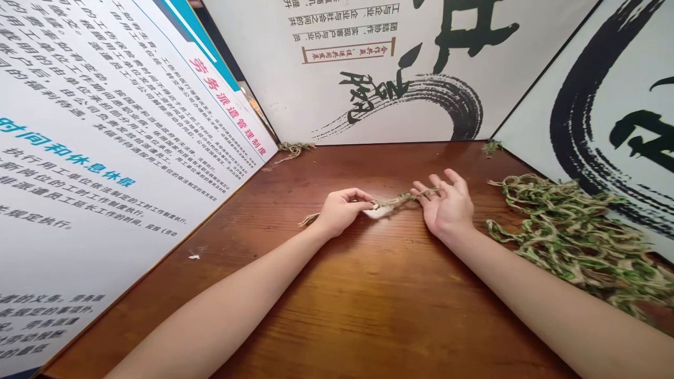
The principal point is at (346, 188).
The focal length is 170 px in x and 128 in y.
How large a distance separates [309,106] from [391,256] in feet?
1.756

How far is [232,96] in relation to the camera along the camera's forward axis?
395mm

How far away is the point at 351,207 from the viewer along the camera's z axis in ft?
0.883

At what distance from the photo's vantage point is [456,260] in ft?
0.853

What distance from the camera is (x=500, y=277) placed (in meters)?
0.208

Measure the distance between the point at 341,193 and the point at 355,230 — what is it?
0.347 ft

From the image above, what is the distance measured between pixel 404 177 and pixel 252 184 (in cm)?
40.8

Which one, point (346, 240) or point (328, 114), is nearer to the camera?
point (346, 240)

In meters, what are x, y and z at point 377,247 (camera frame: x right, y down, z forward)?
(0.054, 0.135, 0.286)

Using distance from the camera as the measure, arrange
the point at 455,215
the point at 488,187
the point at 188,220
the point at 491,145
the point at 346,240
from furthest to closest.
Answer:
the point at 491,145 → the point at 488,187 → the point at 188,220 → the point at 346,240 → the point at 455,215

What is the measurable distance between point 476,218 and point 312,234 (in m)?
0.307

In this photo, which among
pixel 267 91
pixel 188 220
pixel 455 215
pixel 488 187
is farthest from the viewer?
pixel 267 91

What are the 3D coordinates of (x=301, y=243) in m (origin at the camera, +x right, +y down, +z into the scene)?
(-0.065, 0.106, 0.242)

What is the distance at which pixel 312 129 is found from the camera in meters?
0.541

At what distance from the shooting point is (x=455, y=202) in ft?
0.831

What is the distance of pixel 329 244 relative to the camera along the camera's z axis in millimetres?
302

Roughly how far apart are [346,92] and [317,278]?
0.553 m

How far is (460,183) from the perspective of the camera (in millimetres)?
304

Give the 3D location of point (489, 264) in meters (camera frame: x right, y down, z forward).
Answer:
(0.188, 0.132, 0.218)

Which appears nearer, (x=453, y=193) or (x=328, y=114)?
(x=453, y=193)

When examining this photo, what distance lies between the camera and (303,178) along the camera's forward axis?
18.11 inches

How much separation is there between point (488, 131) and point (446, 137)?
11.4 cm

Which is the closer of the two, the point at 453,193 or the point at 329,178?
the point at 453,193
